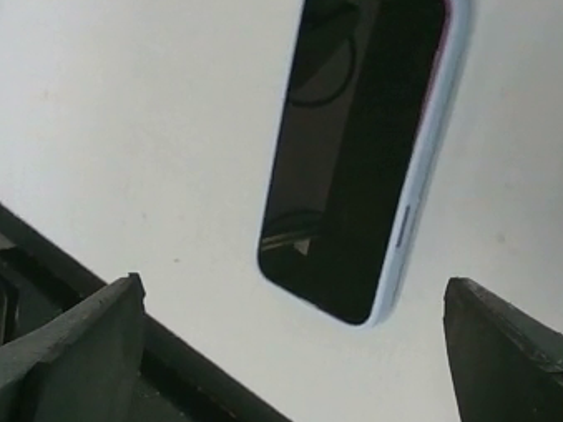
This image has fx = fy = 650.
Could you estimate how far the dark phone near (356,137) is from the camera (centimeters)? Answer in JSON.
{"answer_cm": 27.2}
